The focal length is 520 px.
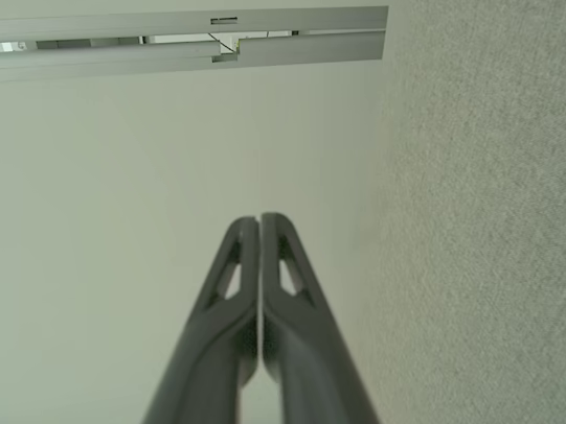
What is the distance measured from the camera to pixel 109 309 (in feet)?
3.232

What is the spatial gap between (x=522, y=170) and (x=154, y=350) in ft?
3.181

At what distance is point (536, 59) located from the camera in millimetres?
206

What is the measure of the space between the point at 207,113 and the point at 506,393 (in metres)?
0.599

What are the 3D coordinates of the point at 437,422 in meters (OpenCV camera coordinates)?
(0.092, 0.126, 0.322)

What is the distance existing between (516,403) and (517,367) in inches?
0.68

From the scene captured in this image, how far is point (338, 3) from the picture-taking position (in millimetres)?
683

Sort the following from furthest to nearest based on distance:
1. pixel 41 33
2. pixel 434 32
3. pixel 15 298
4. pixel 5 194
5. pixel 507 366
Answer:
pixel 15 298 → pixel 5 194 → pixel 41 33 → pixel 434 32 → pixel 507 366

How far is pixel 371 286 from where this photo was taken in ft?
1.490

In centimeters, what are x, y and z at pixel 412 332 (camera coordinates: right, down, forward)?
(8.6, 8.1, 35.6)

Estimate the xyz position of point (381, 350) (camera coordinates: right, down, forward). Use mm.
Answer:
(79, 112, 429)

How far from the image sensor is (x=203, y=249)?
2.974 ft

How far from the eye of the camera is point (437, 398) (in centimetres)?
31.9

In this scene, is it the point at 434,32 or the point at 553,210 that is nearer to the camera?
the point at 553,210

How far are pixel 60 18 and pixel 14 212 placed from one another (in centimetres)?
34.6

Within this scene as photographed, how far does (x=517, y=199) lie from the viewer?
225mm

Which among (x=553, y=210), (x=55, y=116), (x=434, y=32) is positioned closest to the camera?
(x=553, y=210)

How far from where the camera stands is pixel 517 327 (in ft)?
0.768

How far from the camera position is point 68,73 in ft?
2.276

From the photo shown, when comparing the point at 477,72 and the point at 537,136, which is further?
the point at 477,72

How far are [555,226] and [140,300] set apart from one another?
2.866 feet

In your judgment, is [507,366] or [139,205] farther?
[139,205]

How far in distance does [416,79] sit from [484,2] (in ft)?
0.287
